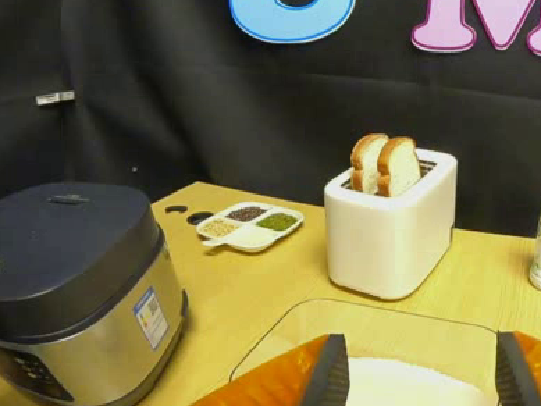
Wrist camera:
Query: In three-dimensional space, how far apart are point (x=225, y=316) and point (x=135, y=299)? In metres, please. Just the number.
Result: 0.189
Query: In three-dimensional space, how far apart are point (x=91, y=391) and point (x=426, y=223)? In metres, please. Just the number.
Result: 0.459
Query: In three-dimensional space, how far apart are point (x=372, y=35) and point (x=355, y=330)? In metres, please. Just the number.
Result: 0.590
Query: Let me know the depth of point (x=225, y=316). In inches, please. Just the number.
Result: 22.0
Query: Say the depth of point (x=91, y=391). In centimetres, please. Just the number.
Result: 33.7
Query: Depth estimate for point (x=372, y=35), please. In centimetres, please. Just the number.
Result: 74.0
